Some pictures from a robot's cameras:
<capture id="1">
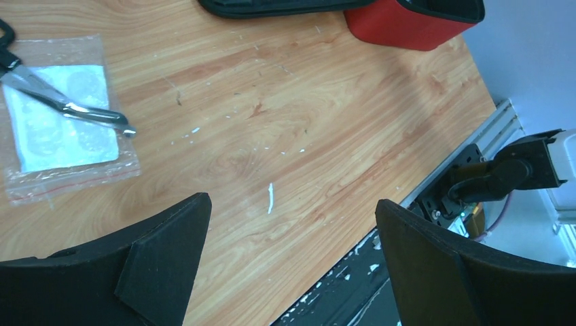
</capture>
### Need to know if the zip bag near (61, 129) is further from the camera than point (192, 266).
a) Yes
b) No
a

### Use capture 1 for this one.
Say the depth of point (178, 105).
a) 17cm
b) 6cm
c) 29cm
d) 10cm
c

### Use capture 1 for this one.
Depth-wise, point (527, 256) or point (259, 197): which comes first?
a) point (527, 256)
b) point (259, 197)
b

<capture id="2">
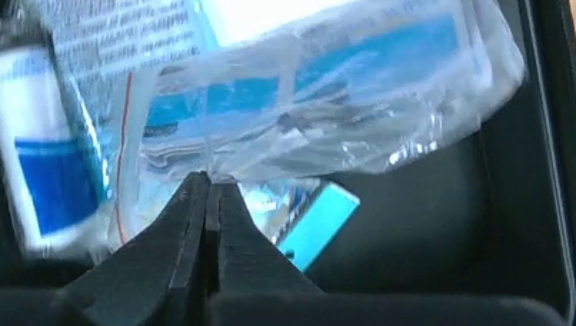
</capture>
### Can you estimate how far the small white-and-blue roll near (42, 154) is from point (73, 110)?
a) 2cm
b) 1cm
a

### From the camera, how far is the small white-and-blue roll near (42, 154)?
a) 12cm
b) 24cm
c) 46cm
b

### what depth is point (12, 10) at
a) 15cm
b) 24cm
b

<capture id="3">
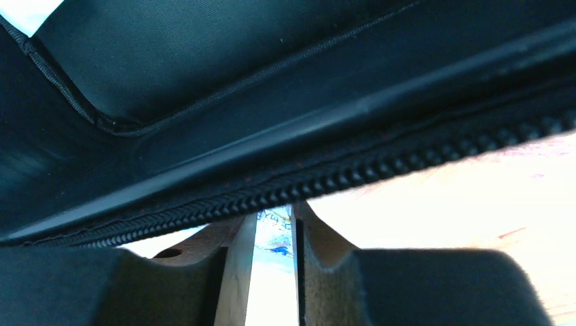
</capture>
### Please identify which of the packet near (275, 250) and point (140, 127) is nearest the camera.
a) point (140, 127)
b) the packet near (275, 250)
a

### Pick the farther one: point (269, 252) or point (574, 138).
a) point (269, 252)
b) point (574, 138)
a

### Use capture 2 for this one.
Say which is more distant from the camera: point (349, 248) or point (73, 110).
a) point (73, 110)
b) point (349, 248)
b

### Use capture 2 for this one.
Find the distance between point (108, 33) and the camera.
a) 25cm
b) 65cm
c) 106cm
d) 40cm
a

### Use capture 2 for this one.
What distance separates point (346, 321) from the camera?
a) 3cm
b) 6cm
a

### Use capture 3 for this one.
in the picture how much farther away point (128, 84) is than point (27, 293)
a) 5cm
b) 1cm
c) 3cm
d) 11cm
d

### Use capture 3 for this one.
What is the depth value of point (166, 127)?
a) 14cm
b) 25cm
a

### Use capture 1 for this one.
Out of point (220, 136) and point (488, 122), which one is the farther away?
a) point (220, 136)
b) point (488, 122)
b

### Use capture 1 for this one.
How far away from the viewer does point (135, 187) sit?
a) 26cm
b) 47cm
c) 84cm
a

